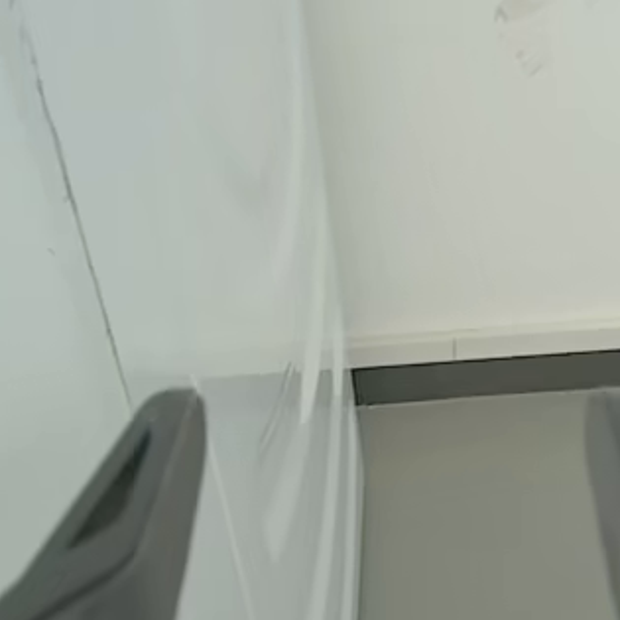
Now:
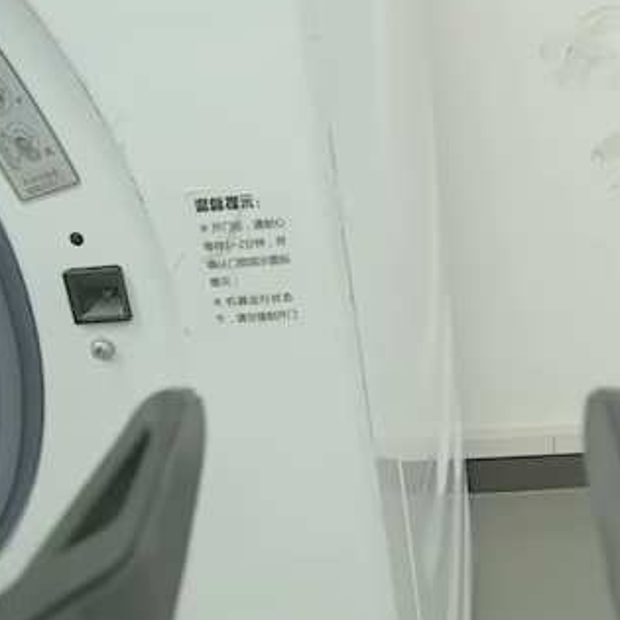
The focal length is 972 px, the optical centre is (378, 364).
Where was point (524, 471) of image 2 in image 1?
[421, 380]
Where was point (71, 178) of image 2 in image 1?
out of view
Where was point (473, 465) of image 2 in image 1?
[360, 375]
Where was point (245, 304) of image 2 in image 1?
out of view
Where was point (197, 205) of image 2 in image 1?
out of view
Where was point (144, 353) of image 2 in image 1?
out of view
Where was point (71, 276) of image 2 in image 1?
out of view
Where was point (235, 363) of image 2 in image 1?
out of view
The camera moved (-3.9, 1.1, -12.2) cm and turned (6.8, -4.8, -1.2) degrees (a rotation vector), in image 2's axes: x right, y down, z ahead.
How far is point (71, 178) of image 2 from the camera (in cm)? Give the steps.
Match in image 1: out of view, so can't triangulate
Depth by eye ≈ 34.7 cm
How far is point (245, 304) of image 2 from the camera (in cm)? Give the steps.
Match in image 1: out of view, so can't triangulate
Depth by eye ≈ 34.0 cm
